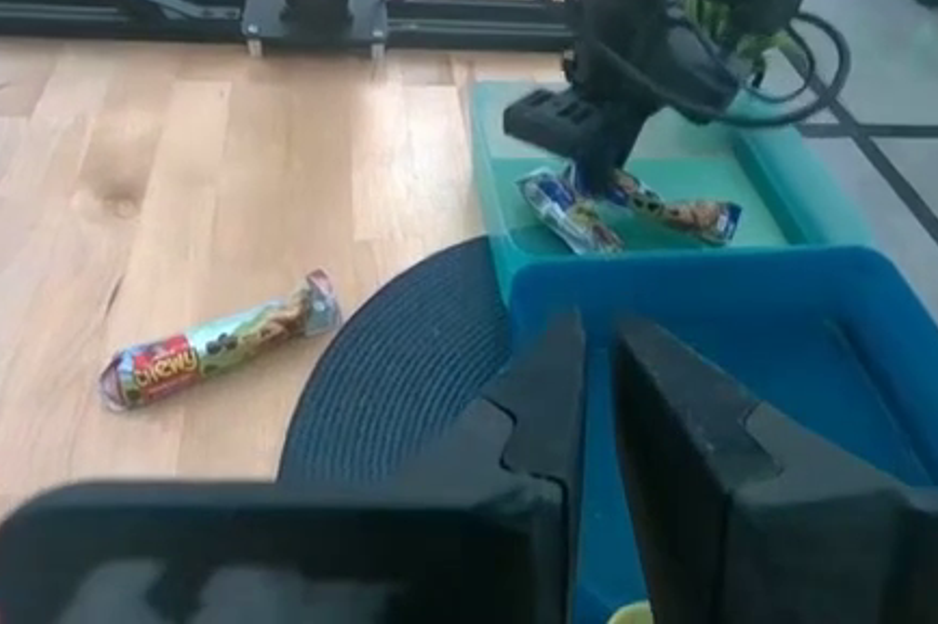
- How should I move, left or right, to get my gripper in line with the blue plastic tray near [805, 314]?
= right
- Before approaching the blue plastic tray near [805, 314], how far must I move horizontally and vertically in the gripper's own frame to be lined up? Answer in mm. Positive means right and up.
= 188, -176
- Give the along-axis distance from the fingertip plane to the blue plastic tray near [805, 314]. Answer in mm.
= 352
